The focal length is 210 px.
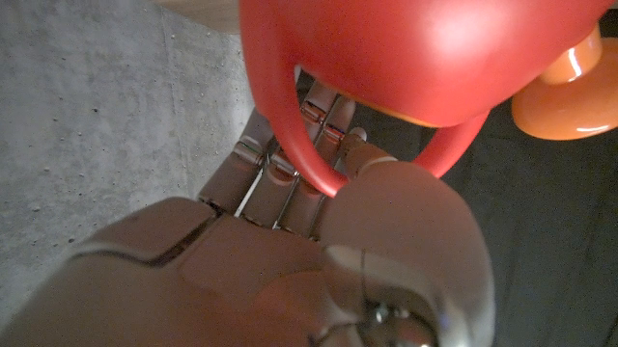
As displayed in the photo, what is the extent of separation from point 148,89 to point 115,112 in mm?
59

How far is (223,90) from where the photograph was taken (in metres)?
0.477

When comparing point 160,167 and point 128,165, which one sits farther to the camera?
point 160,167

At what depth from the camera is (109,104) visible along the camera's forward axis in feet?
0.962

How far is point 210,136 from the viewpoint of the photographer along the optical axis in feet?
1.516

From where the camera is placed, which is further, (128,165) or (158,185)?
(158,185)

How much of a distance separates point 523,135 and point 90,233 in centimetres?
69.5

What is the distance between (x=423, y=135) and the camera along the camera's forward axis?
0.435 metres

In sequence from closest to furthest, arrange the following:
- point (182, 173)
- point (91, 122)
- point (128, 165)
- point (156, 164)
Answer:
point (91, 122) < point (128, 165) < point (156, 164) < point (182, 173)

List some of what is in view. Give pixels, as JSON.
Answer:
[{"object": "watering can", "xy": [424, 58]}]

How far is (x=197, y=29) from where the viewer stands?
39.6 centimetres

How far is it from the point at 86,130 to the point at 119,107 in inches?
1.95

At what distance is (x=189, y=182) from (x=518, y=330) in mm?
773

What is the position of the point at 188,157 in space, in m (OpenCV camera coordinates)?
(-0.243, -0.043, 0.420)

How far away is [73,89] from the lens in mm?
259

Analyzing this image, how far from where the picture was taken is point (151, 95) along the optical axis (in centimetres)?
34.1

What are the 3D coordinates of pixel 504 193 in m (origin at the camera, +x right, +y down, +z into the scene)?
(0.370, 0.022, 0.414)

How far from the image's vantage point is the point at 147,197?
0.357m
